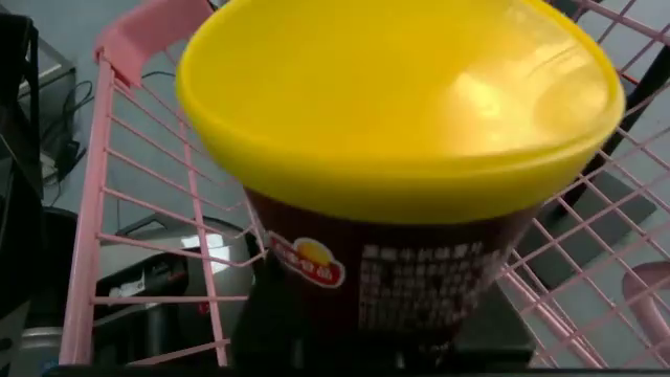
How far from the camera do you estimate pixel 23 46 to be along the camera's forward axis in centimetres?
46.4

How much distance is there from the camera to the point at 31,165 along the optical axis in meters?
0.411

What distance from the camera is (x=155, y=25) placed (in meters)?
0.237

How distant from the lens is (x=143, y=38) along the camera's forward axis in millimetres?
237

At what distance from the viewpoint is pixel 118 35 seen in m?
0.227

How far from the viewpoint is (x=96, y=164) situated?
0.162m

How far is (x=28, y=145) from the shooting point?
416mm
